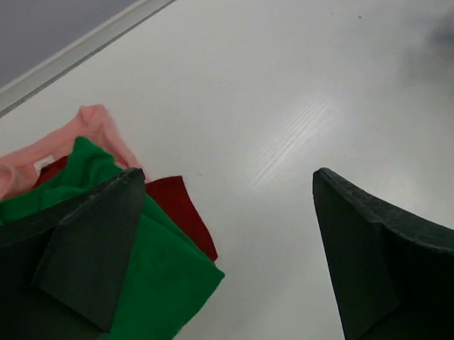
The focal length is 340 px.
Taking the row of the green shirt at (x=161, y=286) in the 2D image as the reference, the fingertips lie above it.
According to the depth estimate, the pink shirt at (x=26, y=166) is 435 mm from the camera.
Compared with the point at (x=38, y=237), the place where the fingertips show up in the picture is higher.
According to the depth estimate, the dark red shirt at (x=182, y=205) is 436 mm from the camera.
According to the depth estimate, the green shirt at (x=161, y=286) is 347 mm from the camera.
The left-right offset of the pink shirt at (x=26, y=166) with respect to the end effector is 265 mm to the left.
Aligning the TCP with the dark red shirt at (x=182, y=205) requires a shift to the left.
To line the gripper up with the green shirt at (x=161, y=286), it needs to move 73 mm to the left.
